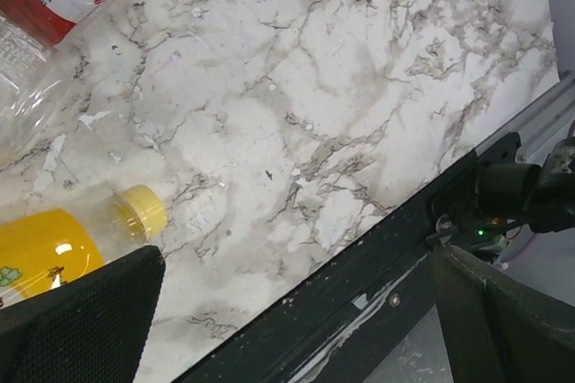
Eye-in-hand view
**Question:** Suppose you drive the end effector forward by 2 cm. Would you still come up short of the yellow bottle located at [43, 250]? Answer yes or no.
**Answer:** Yes

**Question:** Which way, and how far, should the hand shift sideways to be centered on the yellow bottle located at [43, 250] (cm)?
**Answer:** 11.9 cm to the left

